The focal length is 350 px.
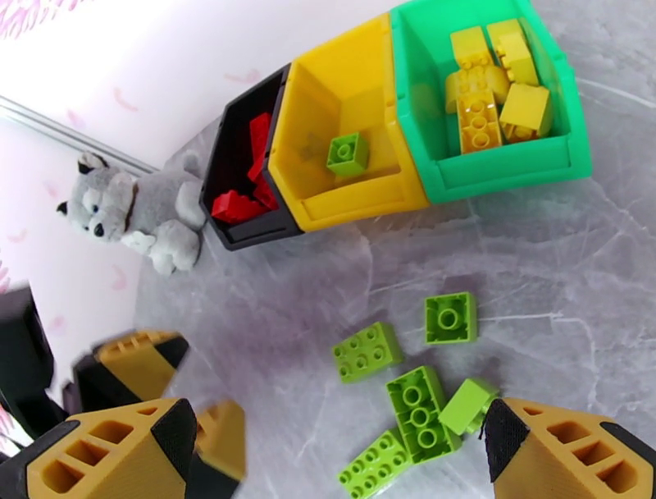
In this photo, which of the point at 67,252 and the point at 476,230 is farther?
the point at 67,252

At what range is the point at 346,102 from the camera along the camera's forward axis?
0.365m

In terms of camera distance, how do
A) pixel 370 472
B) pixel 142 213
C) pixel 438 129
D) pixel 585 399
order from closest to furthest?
pixel 585 399 → pixel 370 472 → pixel 438 129 → pixel 142 213

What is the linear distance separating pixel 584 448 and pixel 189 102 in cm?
68.2

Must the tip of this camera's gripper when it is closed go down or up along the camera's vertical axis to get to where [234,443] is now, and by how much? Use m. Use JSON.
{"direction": "down", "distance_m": 0.041}

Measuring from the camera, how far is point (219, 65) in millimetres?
478

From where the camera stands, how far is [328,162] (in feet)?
1.041

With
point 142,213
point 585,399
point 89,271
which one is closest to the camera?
point 585,399

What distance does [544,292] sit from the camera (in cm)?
19.6

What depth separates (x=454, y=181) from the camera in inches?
8.61

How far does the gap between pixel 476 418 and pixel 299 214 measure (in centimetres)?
21.2

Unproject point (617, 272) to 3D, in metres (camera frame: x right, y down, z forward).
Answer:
(0.180, 0.014, 0.165)

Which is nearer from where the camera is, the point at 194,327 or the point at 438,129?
the point at 438,129

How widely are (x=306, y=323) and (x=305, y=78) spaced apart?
245mm

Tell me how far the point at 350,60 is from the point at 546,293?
0.912ft

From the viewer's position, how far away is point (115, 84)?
47.8cm

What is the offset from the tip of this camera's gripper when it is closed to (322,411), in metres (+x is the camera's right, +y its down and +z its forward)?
(-0.015, 0.089, 0.186)

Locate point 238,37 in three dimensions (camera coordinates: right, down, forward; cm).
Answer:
(-15.0, -32.0, 42.8)

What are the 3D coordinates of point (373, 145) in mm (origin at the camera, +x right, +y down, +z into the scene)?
(34, -101, 323)

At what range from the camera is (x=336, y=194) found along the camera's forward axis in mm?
272

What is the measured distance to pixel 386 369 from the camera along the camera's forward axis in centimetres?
25.2

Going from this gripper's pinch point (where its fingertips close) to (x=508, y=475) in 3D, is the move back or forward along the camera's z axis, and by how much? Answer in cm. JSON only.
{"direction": "back", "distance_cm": 1.8}

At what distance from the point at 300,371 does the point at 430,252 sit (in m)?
0.158

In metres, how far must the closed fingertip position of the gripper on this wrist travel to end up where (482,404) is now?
0.123

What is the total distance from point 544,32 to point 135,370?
348 mm

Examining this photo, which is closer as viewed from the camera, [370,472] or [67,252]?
[370,472]

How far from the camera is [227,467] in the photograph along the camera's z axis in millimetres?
125
